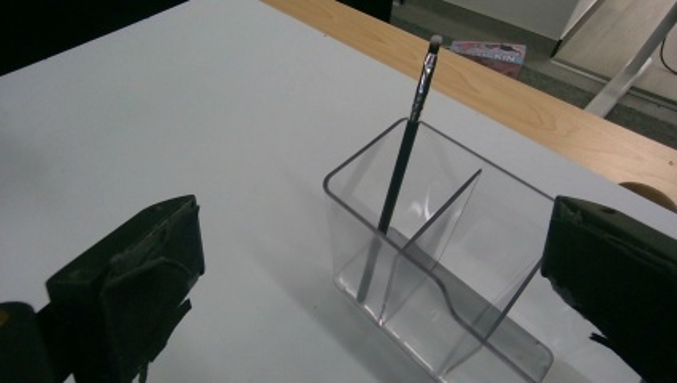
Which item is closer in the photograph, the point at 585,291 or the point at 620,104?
the point at 585,291

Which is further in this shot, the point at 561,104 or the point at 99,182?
the point at 561,104

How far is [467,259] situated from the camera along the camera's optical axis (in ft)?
0.729

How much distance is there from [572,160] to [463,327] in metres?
0.258

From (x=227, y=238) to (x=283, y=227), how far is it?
40 mm

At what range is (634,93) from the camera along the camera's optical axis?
1.313 m

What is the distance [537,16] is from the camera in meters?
1.410

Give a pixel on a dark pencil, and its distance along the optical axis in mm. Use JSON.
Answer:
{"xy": [403, 158], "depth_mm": 167}

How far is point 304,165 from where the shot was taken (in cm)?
28.6

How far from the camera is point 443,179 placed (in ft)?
0.598

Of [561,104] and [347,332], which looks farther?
[561,104]

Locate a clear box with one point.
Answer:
(435, 272)

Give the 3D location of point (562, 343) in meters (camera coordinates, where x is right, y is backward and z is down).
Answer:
(0.131, -0.200, 0.089)

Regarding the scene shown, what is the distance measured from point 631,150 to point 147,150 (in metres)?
0.432

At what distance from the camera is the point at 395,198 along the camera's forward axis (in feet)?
0.597

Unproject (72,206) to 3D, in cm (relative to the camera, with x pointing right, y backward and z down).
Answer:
(-20.4, -26.5, 1.2)

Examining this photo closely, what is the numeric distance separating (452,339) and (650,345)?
8.4 centimetres

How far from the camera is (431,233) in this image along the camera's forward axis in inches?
6.01

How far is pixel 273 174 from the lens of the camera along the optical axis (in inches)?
11.02
